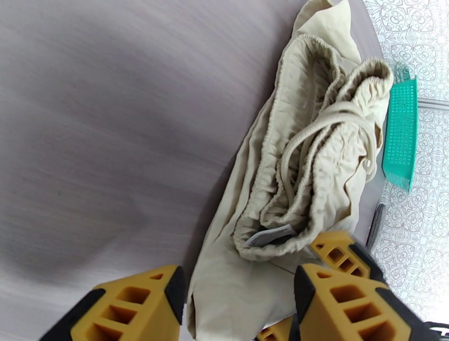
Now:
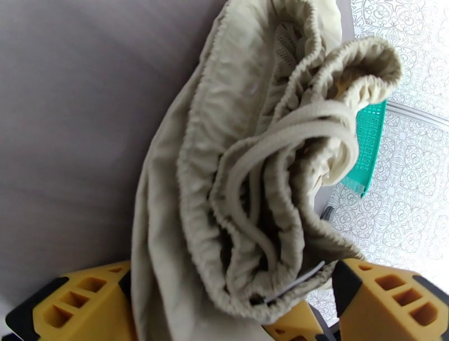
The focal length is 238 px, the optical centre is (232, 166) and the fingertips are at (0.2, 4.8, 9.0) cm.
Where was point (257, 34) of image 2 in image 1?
[302, 71]
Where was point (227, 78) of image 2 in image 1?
[289, 100]
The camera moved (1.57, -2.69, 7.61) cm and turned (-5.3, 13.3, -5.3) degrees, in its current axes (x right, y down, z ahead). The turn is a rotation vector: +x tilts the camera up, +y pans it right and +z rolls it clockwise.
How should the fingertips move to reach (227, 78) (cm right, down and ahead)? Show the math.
In image 1: (289, 100)
Lens distortion: too large to triangulate
Depth ≈ 8.7 cm
Right of the camera ≈ -0.2 cm
Down from the camera ≈ -3.4 cm
Offset = (right, down, depth) - fingertips = (-0.2, -3.4, 8.7) - (0.2, 4.8, 9.0) = (-0.4, -8.2, -0.3) cm
Is that point where the fingertips would close? no
